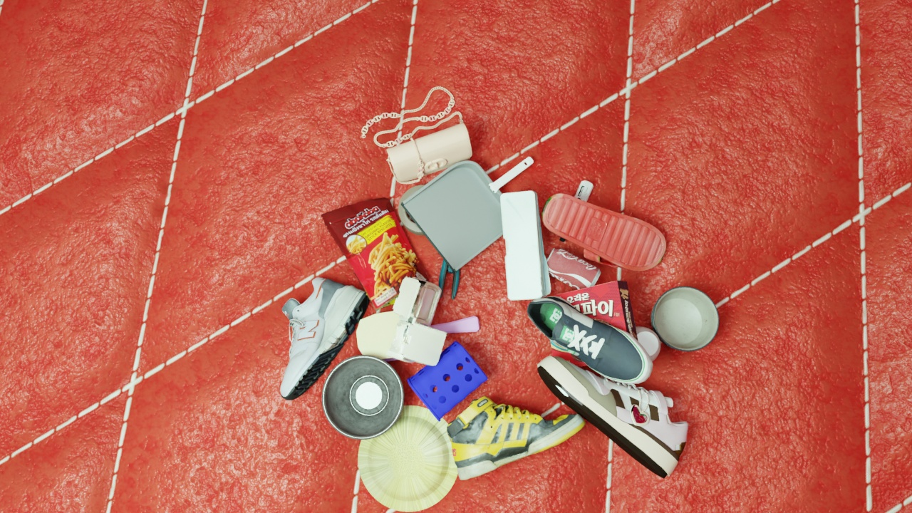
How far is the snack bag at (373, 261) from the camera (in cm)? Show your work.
Opposite edges: (338, 208), (391, 304)
Physical span across the view ≈ 20.7 cm
Span in pixels = √((391 − 338)² + (304 − 208)²) = 110 px
Focal length ≈ 650 px
Depth = focal length × physical span ÷ span in pixels = 650 × 20.7 ÷ 110 = 122.3 cm
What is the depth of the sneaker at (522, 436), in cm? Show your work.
Opposite edges: (455, 464), (579, 415)
Physical span across the view ≈ 23.3 cm
Span in pixels = √((579 − 455)² + (464 − 415)²) = 133 px
Depth = focal length × physical span ÷ span in pixels = 650 × 23.3 ÷ 133 = 113.9 cm
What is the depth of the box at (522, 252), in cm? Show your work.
Opposite edges: (520, 191), (529, 299)
Physical span across the view ≈ 19.8 cm
Span in pixels = √((529 − 520)² + (299 − 191)²) = 108 px
Depth = focal length × physical span ÷ span in pixels = 650 × 19.8 ÷ 108 = 119.2 cm
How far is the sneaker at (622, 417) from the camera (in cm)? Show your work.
Opposite edges: (544, 358), (677, 462)
Physical span across the view ≈ 28.9 cm
Span in pixels = √((677 − 544)² + (462 − 358)²) = 169 px
Depth = focal length × physical span ÷ span in pixels = 650 × 28.9 ÷ 169 = 111.2 cm
